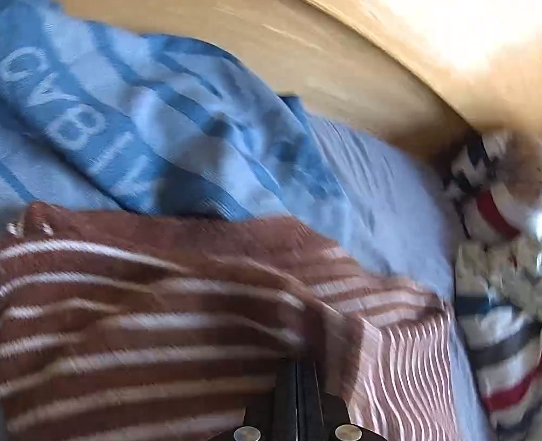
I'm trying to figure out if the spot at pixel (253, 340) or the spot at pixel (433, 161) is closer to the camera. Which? the spot at pixel (253, 340)
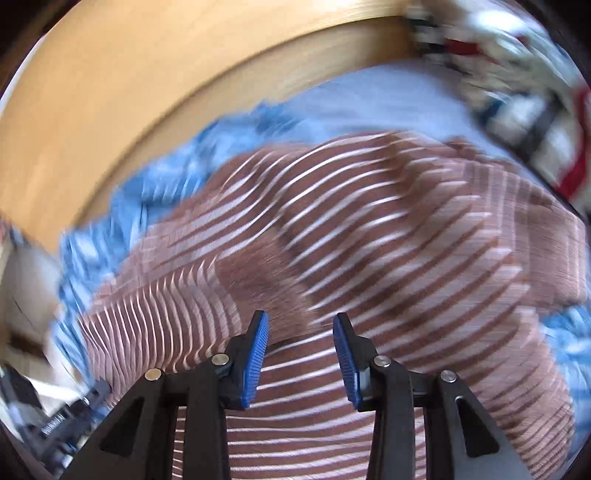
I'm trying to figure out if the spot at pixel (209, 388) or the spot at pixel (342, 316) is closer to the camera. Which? the spot at pixel (209, 388)
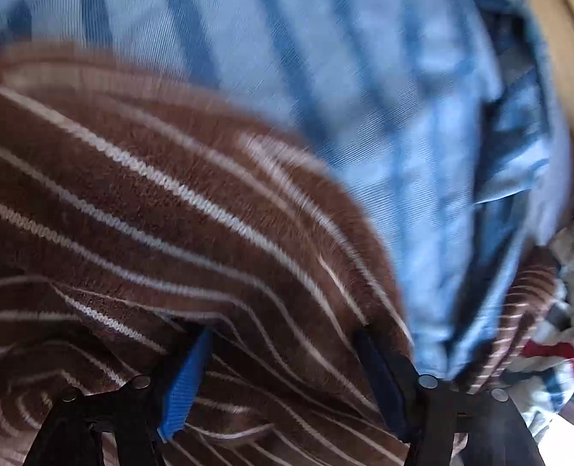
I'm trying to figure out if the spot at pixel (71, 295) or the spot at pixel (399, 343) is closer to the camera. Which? the spot at pixel (71, 295)
